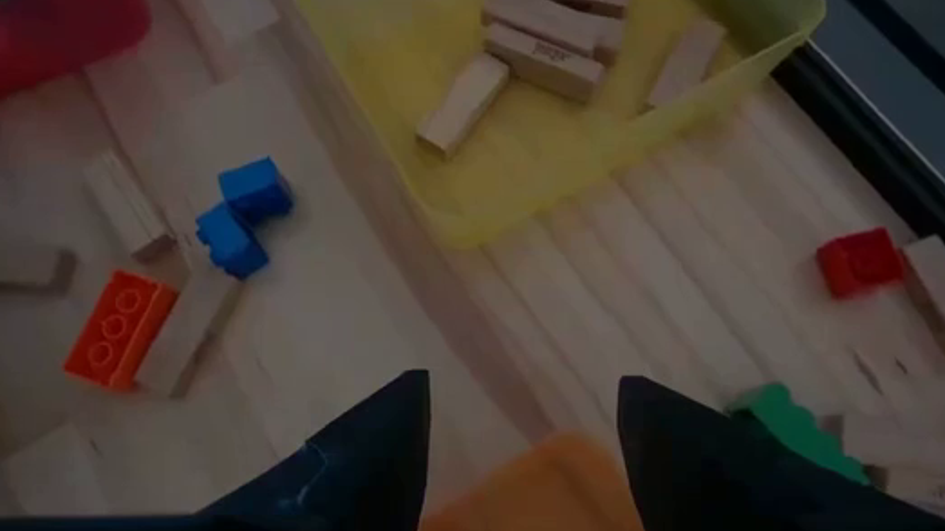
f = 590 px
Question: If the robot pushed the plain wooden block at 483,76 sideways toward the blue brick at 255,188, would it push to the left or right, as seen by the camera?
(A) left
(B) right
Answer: A

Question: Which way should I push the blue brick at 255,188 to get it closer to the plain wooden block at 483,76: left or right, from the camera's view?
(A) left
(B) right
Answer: B

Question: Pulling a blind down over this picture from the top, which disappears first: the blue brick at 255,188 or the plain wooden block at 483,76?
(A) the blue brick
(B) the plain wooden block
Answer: B

